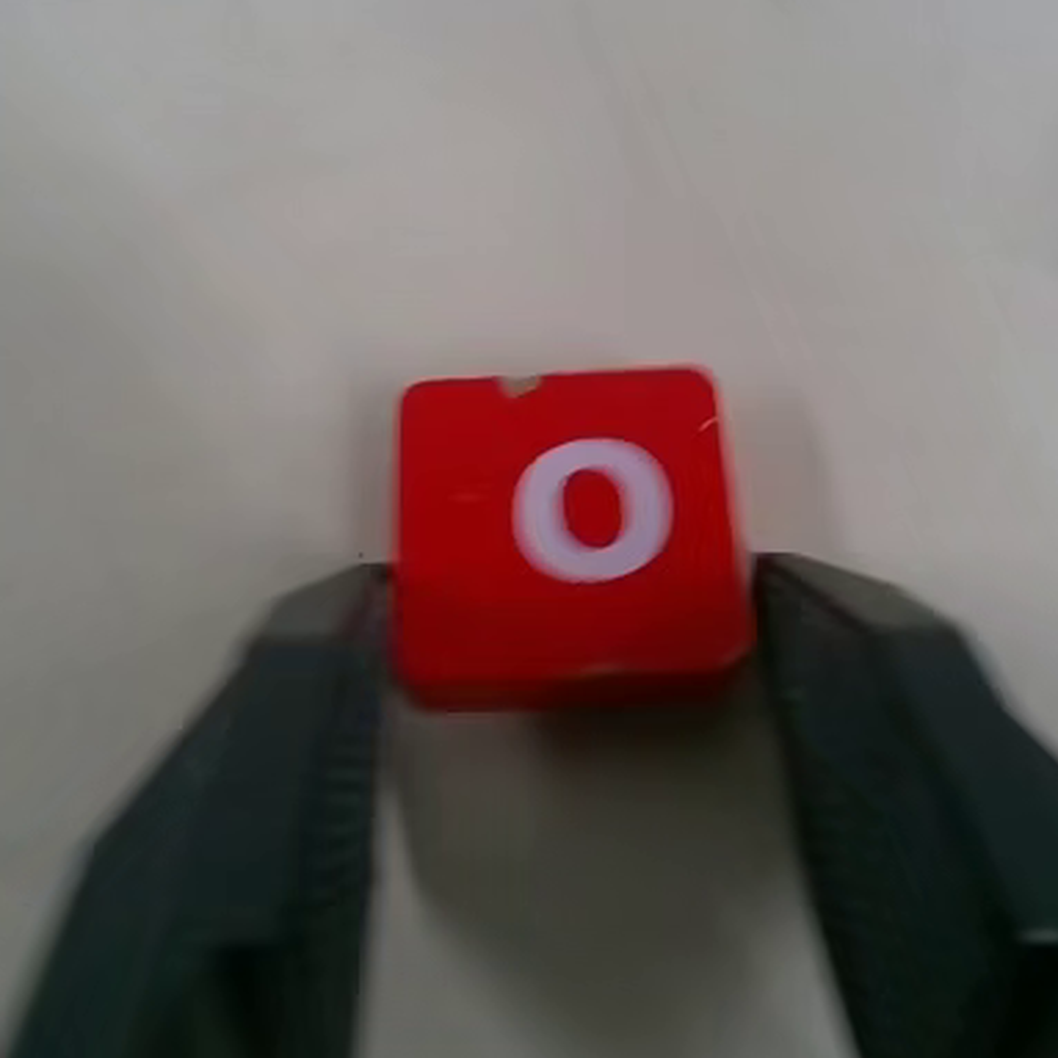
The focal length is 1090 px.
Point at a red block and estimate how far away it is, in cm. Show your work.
Location: (570, 562)
Endpoints: (396, 547), (735, 531)
Size in pixels = sqrt((735 - 396)^2 + (547 - 531)^2) = 339 px
Real size ≈ 3.1 cm
Depth = focal length * real size / size in pixels = 1090 * 3.1 / 339 = 10.0 cm
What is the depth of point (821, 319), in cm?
12.4
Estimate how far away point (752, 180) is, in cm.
13.2
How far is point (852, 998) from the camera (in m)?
0.08
